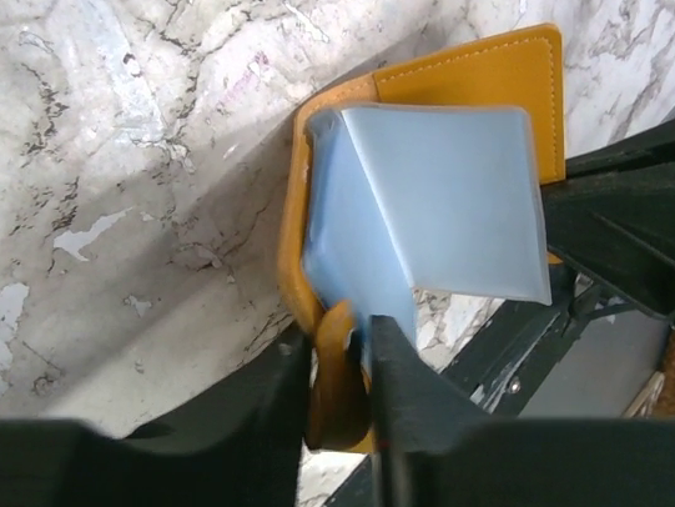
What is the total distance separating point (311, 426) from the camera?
12.6 cm

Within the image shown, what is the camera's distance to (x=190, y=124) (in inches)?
5.81

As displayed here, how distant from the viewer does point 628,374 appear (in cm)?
64.7

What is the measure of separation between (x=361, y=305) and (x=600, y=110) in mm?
281

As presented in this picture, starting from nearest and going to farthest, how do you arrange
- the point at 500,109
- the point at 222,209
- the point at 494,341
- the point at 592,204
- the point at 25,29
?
the point at 25,29
the point at 500,109
the point at 222,209
the point at 592,204
the point at 494,341

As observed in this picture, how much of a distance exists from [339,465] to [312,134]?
16.6cm

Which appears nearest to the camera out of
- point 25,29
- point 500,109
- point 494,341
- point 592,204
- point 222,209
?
point 25,29

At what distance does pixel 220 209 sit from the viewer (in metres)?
0.16

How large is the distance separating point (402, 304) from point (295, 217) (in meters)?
0.06

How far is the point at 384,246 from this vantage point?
16.8 centimetres

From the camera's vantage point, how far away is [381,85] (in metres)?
0.17

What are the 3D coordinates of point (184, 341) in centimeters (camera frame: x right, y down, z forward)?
(-4.7, 2.7, 16.8)

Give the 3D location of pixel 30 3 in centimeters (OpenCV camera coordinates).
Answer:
(-6.3, -5.1, 11.4)

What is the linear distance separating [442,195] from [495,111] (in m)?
0.03

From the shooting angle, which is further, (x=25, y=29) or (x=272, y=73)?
(x=272, y=73)

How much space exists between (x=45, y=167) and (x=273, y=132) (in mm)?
65

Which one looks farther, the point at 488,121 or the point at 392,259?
the point at 392,259

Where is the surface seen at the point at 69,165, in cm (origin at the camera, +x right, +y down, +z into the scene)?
(-6.2, -2.1, 12.9)

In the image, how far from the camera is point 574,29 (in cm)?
28.4

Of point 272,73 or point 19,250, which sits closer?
point 19,250

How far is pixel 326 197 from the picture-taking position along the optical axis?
0.14 metres

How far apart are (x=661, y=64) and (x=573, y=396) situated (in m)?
0.30

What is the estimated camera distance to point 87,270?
0.460 feet
